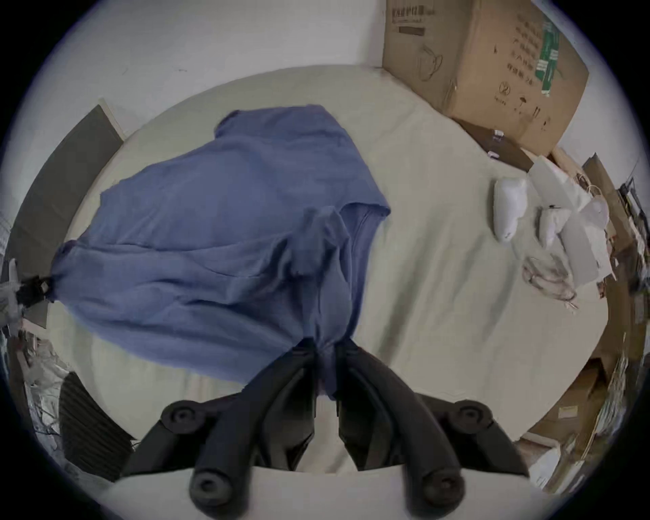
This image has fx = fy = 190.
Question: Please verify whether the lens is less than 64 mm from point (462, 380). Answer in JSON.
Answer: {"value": false}

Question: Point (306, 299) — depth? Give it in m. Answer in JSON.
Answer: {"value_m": 0.151}

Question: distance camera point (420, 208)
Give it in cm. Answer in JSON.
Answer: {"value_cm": 19.3}

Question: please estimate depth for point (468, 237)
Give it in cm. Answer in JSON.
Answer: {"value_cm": 17.7}

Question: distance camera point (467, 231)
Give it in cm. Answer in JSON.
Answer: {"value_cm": 18.1}

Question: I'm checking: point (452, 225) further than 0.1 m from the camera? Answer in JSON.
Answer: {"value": true}

